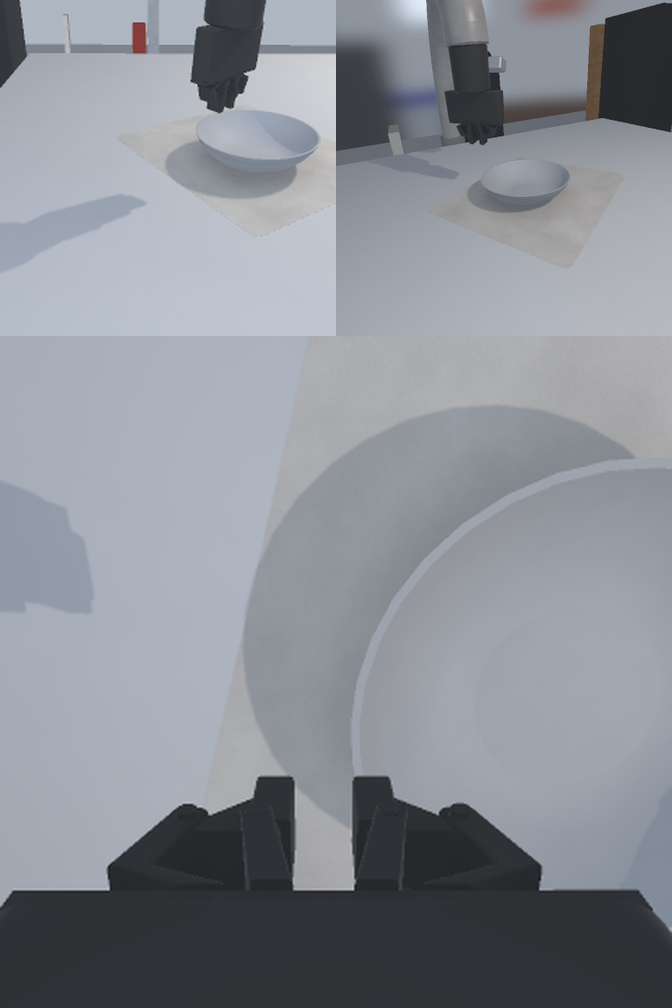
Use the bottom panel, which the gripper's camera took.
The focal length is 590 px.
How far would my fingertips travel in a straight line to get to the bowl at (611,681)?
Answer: roughly 154 mm
